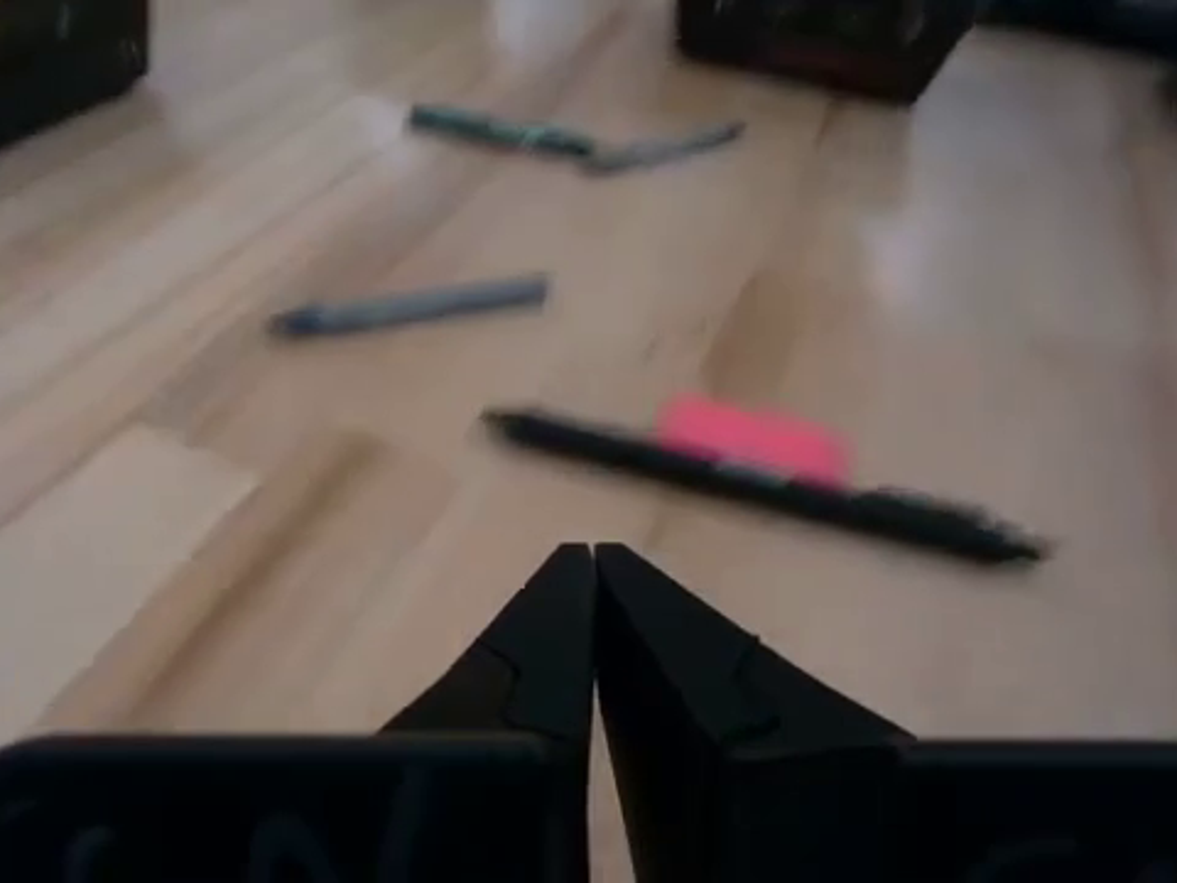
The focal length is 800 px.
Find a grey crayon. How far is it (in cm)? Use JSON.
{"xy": [410, 305], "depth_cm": 25.4}
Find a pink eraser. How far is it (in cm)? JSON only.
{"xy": [751, 440], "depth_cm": 21.6}
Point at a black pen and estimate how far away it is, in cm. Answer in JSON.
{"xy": [758, 486], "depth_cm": 20.5}
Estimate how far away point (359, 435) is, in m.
0.215
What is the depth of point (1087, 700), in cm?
17.6
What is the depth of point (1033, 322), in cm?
27.8
